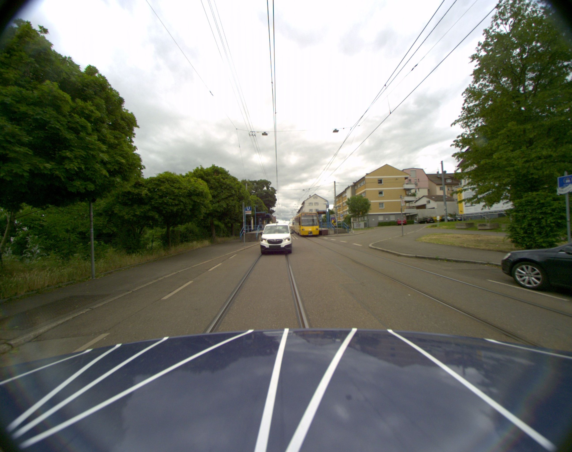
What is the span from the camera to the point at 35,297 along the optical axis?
5210mm

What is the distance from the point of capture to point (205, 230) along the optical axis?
62.0ft

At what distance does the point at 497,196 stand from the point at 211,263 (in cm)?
1401

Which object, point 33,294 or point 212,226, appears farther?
point 212,226

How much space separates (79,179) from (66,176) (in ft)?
2.43

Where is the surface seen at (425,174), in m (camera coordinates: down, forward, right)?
(-17.29, 64.28, 44.15)

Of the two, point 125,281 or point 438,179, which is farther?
point 438,179

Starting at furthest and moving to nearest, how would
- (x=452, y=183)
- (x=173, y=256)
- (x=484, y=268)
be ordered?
(x=452, y=183)
(x=173, y=256)
(x=484, y=268)

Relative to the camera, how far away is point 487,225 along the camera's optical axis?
20.7 metres

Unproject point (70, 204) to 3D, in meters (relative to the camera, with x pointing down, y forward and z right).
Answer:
(-0.60, 5.13, -5.53)

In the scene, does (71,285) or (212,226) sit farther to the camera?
(212,226)

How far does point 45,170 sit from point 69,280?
13.8ft

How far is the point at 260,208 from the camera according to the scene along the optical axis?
35.2 m

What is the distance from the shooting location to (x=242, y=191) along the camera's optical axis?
19.7m

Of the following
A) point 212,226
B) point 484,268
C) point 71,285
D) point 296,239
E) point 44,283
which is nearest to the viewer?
point 44,283

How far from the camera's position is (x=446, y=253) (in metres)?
10.0

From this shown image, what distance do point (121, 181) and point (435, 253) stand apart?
13157mm

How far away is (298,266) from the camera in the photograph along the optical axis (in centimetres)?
852

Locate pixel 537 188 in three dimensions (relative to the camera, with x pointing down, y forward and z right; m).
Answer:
(-1.75, 8.81, 10.96)

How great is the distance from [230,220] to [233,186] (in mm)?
8839

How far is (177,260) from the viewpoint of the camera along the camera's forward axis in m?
10.6

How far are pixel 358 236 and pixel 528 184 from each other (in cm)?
1624

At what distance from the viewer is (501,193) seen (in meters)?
10.3
